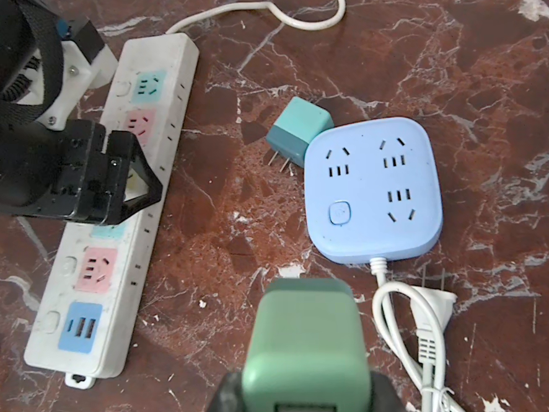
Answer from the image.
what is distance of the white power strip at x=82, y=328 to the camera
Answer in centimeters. ~33.2 cm.
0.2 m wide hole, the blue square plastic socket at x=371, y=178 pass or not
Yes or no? Yes.
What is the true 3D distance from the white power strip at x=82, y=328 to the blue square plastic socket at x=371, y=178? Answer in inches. ~9.9 in.
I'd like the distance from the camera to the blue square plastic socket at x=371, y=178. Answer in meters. ~0.311 m.
